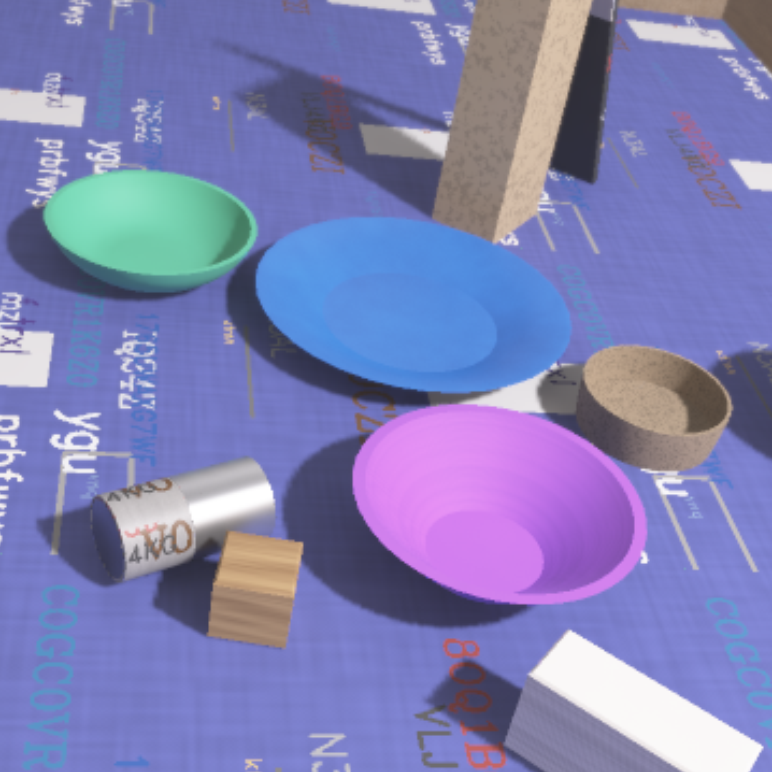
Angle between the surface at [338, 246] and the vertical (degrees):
68
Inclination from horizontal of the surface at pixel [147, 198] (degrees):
50
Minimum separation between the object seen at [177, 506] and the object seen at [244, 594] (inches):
0.2
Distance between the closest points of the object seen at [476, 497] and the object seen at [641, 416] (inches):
1.6
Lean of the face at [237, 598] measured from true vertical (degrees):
2
